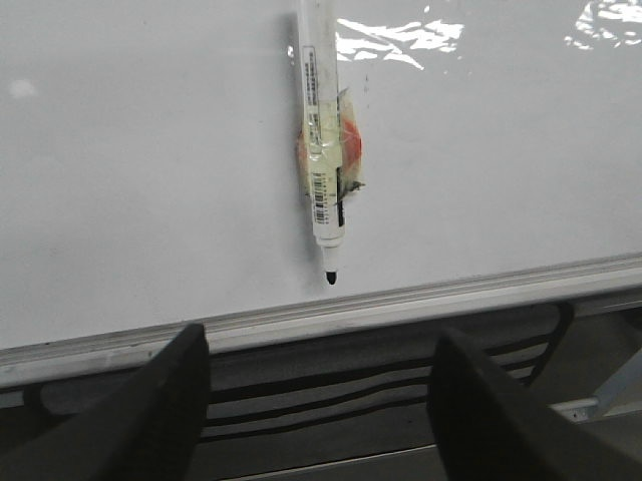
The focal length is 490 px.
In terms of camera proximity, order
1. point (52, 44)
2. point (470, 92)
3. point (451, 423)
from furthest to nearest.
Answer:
1. point (470, 92)
2. point (52, 44)
3. point (451, 423)

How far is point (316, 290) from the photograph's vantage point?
0.257 meters

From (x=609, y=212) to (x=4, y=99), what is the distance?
0.296 meters

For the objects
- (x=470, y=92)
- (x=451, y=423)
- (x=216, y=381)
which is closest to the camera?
(x=451, y=423)

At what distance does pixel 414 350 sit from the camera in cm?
37.4

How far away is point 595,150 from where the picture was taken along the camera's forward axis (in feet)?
0.828

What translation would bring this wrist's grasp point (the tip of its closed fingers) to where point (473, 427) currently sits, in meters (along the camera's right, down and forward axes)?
(0.028, 0.005, -0.025)

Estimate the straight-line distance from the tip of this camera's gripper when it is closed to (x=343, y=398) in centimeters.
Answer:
32.0

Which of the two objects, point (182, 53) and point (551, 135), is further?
point (551, 135)

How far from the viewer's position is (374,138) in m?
0.238

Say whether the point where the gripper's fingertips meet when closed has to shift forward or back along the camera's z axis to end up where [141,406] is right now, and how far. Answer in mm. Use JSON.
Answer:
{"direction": "back", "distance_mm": 37}

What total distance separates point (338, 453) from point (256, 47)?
45.8 centimetres

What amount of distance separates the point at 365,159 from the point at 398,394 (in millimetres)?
264

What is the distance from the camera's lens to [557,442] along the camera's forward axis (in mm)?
71

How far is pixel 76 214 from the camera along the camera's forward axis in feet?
0.758

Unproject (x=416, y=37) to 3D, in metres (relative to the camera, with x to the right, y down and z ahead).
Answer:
(0.044, -0.084, 0.228)

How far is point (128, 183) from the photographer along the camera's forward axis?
0.754 feet

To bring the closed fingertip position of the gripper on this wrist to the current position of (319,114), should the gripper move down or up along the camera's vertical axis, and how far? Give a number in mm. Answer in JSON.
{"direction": "up", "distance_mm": 78}

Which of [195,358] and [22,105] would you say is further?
[22,105]

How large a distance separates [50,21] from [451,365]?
8.27 inches

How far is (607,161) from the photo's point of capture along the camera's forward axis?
10.03 inches

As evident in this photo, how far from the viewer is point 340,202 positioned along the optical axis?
22.2cm

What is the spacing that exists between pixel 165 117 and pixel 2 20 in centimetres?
7.4

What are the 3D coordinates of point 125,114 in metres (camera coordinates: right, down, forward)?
(-0.087, -0.047, 0.222)

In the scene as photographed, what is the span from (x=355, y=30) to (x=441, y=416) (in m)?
0.174

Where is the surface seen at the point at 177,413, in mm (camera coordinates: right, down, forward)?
(-27, 36, 94)

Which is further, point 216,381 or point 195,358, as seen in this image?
point 216,381
